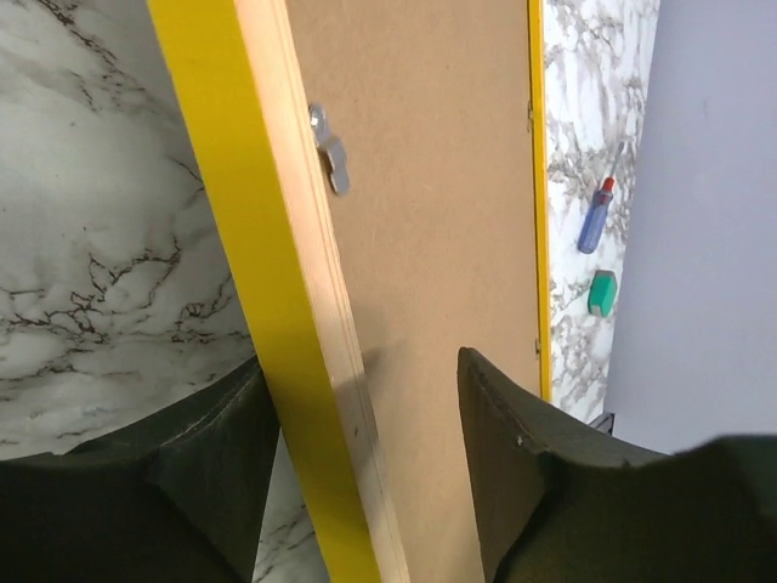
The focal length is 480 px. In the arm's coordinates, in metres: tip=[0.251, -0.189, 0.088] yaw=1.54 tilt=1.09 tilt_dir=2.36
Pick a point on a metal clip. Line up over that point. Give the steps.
Metal clip: at (330, 146)
Where the gripper would land: (228, 324)
Error right in the picture ≈ 0.020 m
Error up in the picture ≈ 0.069 m
Picture right, in the arm's axes = (cos(yaw), sin(yaw)) = (cos(1.54), sin(1.54)) = (0.031, 1.000)
Picture up, in the arm's axes = (-sin(yaw), cos(yaw)) = (-1.000, 0.031)
Move = error right * picture right + error up * picture up = 0.020 * (0.031, 1.000) + 0.069 * (-1.000, 0.031) = (-0.068, 0.022) m
New position = tip + move = (0.251, -0.189) + (-0.068, 0.022) = (0.183, -0.167) m
Distance to move = sqrt((-0.068)^2 + 0.022^2) = 0.071 m
Lined up before moving (within 0.02 m)? 0.071 >= 0.02, so no
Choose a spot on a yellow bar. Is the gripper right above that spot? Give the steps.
Yellow bar: at (198, 30)
Where the gripper would land: (228, 324)
Error right in the picture ≈ -0.054 m
Error up in the picture ≈ 0.078 m
Picture right, in the arm's axes = (cos(yaw), sin(yaw)) = (cos(1.54), sin(1.54)) = (0.031, 1.000)
Picture up, in the arm's axes = (-sin(yaw), cos(yaw)) = (-1.000, 0.031)
Move = error right * picture right + error up * picture up = -0.054 * (0.031, 1.000) + 0.078 * (-1.000, 0.031) = (-0.080, -0.052) m
New position = tip + move = (0.251, -0.189) + (-0.080, -0.052) = (0.171, -0.241) m
Distance to move = sqrt((-0.080)^2 + (-0.052)^2) = 0.095 m
Lined up (within 0.02 m)? 0.095 >= 0.02, so no
